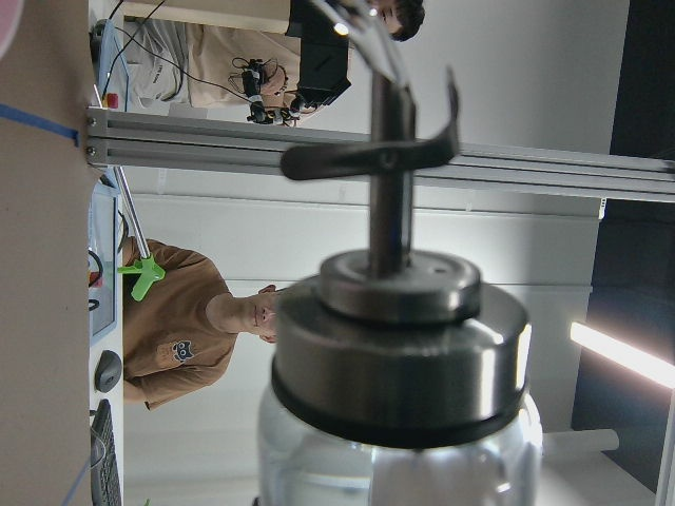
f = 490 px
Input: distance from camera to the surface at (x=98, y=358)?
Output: Approximately 1043 mm.
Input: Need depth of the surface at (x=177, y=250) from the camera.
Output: Approximately 1681 mm.
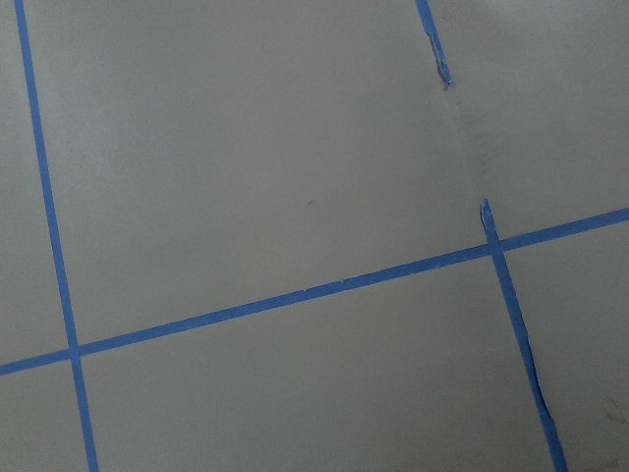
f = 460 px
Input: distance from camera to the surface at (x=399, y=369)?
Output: Approximately 388 mm.
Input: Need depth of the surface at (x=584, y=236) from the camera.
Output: Approximately 373 mm.
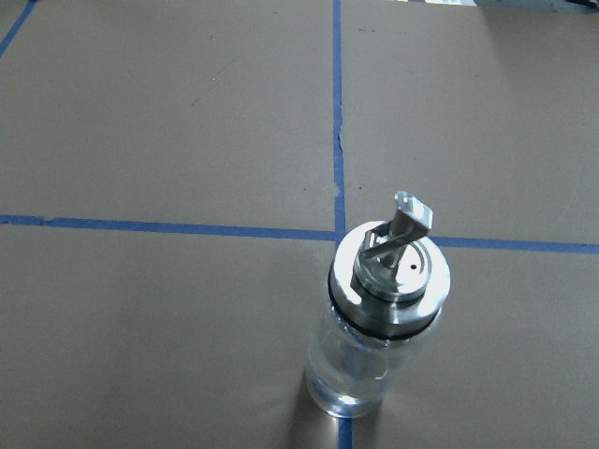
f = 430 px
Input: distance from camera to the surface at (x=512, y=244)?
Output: Approximately 400 mm.
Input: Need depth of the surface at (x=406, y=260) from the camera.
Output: Approximately 183 mm.
